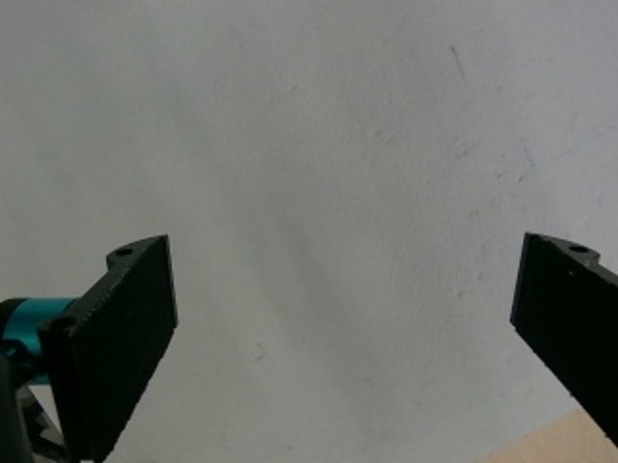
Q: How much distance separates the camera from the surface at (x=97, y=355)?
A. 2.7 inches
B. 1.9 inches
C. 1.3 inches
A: A
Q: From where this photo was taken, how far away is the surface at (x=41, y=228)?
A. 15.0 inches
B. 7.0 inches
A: B
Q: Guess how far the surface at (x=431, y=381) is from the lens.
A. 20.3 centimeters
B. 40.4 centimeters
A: A
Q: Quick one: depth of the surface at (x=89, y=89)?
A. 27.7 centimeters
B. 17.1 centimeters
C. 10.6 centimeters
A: B
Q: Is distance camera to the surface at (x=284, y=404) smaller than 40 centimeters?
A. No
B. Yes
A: B
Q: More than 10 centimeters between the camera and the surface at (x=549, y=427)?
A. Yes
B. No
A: A
